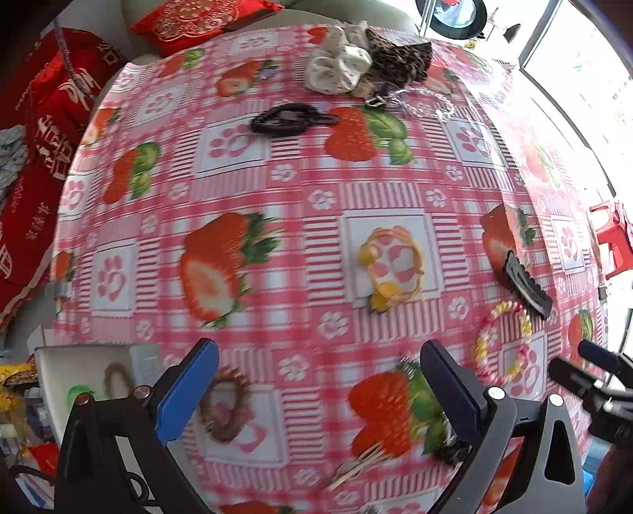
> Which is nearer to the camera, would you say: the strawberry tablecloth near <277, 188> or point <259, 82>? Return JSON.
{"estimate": "strawberry tablecloth near <277, 188>"}
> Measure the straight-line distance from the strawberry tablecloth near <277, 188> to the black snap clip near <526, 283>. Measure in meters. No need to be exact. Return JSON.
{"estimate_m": 0.23}
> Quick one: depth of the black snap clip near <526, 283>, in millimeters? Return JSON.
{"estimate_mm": 159}
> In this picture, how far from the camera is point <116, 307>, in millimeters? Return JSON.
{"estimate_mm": 166}
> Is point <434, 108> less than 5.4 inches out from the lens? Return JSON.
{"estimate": false}
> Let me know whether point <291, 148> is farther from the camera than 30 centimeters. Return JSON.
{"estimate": false}
